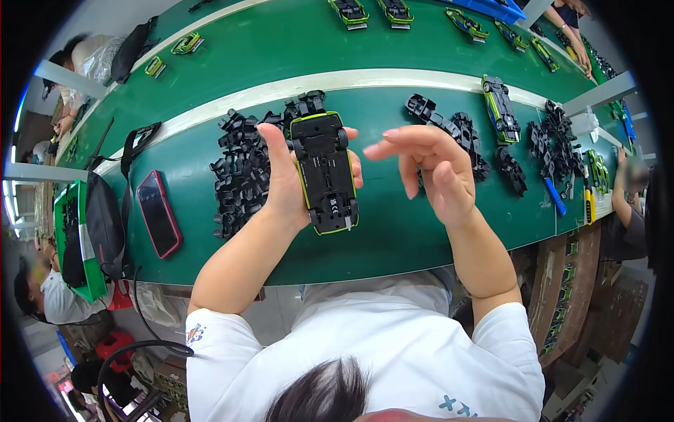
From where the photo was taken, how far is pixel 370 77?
0.962ft

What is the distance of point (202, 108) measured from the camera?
317 millimetres

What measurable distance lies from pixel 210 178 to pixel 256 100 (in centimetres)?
15.2

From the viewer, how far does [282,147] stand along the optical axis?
18.4 cm

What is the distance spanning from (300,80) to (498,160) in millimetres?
364

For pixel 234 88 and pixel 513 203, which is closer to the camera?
pixel 513 203

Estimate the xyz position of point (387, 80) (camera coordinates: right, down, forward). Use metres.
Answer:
(0.094, -0.227, 0.293)

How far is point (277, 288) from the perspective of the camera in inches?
41.91

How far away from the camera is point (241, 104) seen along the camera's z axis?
30.8 cm

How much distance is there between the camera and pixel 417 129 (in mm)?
149

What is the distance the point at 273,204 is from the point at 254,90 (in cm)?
23.4

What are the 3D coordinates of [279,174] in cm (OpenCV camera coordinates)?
(-4.9, -4.2, 19.8)

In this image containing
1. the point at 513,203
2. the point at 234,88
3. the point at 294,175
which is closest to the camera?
the point at 294,175

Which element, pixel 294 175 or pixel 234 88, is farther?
pixel 234 88

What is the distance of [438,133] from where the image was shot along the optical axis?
147 mm

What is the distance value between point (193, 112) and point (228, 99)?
8.4 centimetres

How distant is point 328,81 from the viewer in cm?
30.1

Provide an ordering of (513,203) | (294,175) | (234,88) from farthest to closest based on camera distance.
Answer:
1. (234,88)
2. (513,203)
3. (294,175)

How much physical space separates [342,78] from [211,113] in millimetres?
237

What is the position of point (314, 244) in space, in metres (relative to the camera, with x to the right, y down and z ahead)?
(-0.023, 0.037, 0.312)

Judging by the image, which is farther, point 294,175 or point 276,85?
point 276,85

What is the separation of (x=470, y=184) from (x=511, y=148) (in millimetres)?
256

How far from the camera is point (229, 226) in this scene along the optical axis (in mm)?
317
